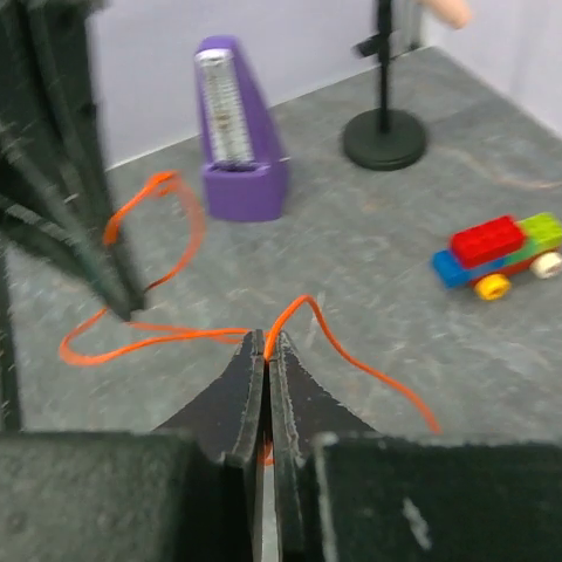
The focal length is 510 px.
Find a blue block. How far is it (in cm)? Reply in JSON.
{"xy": [452, 274], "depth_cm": 48.3}
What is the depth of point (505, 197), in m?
0.590
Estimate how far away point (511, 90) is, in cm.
69.3
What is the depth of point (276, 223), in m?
0.618
